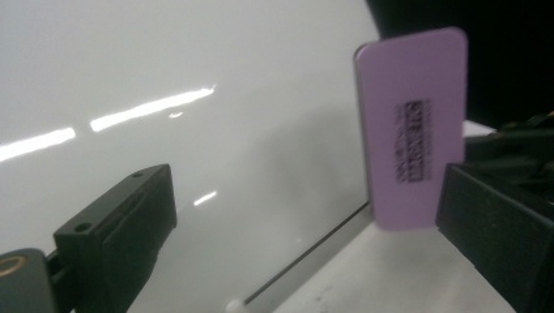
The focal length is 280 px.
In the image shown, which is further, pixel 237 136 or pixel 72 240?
pixel 237 136

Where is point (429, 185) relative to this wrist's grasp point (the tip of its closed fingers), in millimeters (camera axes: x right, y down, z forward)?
(68, 9, 32)

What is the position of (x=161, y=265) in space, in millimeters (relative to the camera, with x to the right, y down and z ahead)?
(-62, 59, 152)

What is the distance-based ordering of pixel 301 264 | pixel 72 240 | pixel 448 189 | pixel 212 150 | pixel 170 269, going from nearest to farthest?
1. pixel 72 240
2. pixel 448 189
3. pixel 170 269
4. pixel 212 150
5. pixel 301 264

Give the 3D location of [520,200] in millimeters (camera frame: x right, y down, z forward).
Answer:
(58, 11, 67)

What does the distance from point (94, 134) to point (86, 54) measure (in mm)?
46

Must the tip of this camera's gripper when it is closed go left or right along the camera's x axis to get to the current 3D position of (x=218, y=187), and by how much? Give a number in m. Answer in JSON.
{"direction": "left", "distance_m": 0.047}

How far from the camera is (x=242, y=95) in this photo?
20.2 cm

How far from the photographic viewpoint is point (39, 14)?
14.4cm

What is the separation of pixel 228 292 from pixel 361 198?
0.14m

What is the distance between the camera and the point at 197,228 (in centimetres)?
16.6

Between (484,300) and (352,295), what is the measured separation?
0.10 m

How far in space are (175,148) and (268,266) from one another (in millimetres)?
97

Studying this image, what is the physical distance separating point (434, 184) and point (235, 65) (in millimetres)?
149

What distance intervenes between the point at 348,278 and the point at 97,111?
0.21 metres

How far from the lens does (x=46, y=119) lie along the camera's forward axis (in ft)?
0.45

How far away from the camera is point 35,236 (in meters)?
0.13

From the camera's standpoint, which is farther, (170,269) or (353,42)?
(353,42)

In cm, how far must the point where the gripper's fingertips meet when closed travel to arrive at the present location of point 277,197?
9.2

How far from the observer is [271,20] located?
23.2 cm

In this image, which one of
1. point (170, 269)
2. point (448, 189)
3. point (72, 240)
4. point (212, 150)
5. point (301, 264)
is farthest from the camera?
point (301, 264)

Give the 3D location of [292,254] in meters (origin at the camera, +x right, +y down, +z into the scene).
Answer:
(0.011, 0.070, 0.199)

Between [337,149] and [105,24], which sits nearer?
[105,24]

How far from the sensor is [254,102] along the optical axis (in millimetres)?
207

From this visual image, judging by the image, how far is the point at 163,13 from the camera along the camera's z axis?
182 millimetres

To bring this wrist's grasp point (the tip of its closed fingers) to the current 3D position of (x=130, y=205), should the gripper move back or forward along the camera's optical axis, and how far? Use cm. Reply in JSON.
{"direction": "back", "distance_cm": 4.3}

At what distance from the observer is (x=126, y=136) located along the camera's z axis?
0.509 ft
